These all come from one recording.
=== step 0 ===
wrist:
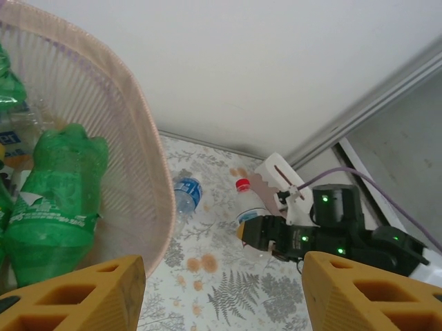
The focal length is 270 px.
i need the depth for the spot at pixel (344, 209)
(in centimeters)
about 41.4 centimetres
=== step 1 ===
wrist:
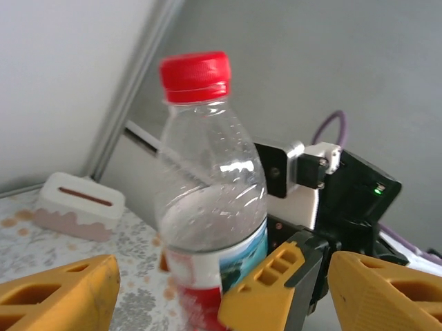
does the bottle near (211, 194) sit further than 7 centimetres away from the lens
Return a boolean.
true
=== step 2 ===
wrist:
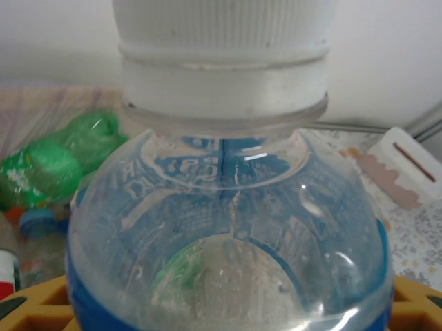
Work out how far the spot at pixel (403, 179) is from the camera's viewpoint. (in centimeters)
about 64.8 centimetres
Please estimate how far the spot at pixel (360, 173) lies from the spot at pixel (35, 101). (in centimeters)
about 72.0 centimetres
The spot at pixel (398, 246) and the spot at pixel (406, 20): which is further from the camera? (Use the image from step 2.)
the spot at pixel (398, 246)
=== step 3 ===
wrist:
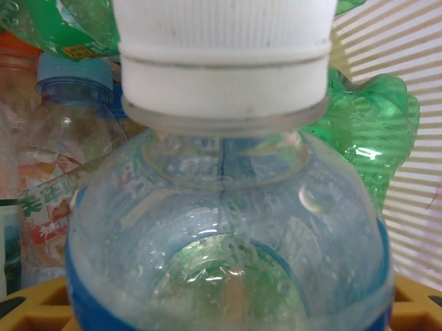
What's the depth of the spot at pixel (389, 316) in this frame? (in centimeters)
about 5.8 centimetres
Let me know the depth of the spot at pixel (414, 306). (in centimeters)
about 5.8 centimetres
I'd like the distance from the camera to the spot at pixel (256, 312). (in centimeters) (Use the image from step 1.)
about 14.0 centimetres
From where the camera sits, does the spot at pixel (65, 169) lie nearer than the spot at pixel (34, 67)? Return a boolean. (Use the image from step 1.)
false
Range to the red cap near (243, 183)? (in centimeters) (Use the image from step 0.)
about 69.9 centimetres
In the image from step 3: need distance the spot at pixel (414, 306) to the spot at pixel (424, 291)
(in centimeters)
about 0.9 centimetres
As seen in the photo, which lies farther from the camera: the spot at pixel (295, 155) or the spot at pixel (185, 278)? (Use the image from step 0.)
the spot at pixel (295, 155)
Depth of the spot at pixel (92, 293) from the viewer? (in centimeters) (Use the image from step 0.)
about 6.6 centimetres
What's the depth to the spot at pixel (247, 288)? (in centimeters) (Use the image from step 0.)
about 58.3 centimetres
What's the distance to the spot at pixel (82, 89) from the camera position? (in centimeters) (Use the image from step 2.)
about 25.0 centimetres
